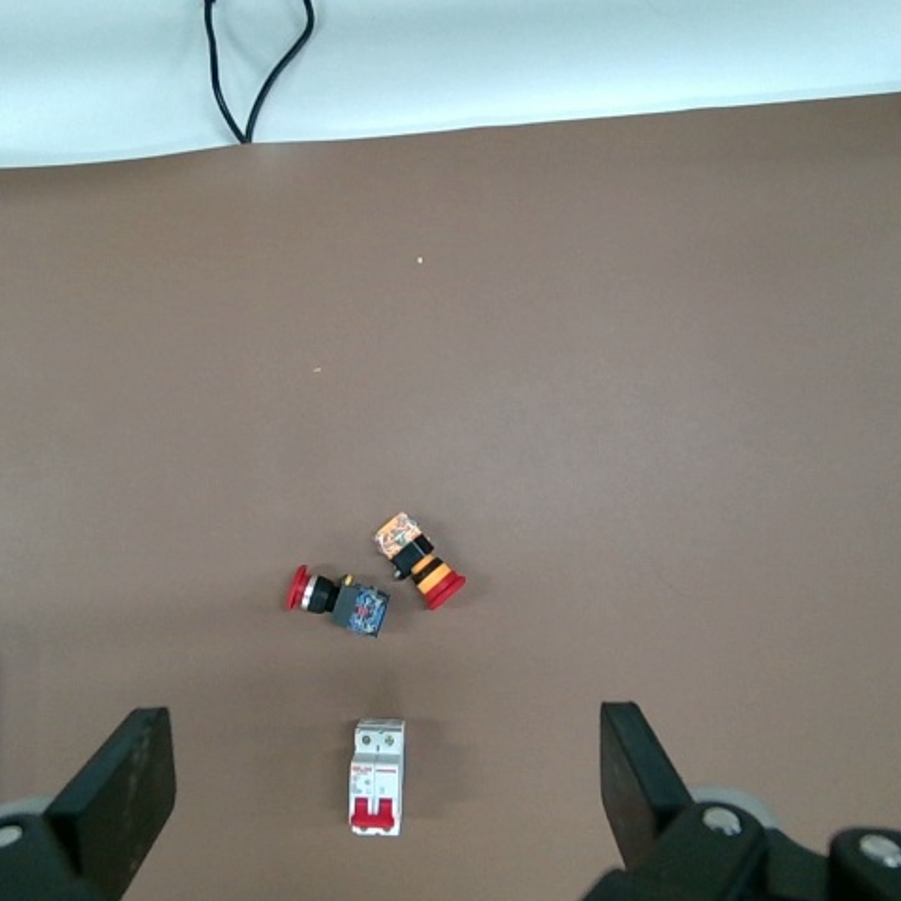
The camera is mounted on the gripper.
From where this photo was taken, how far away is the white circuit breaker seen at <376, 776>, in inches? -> 20.6 in.
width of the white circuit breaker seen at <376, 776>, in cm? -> 3.8 cm.
